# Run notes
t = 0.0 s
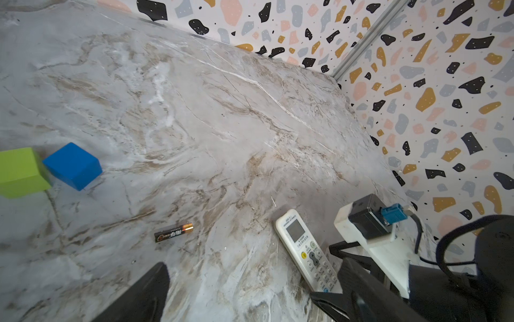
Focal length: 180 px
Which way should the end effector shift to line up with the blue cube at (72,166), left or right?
Left
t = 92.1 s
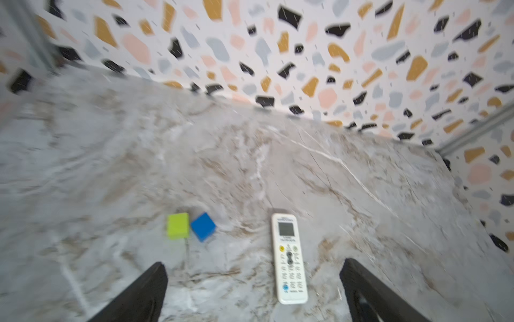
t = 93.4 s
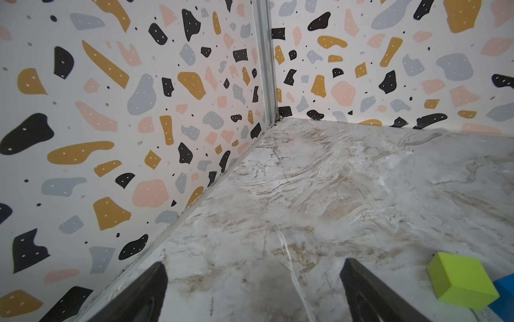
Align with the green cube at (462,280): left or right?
Right
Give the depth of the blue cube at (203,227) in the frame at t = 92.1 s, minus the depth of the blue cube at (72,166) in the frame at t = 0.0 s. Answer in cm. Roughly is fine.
11 cm
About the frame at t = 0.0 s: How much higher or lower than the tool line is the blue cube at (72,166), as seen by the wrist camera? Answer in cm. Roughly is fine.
Up by 1 cm
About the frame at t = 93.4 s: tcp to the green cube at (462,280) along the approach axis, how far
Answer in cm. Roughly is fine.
Roughly 4 cm
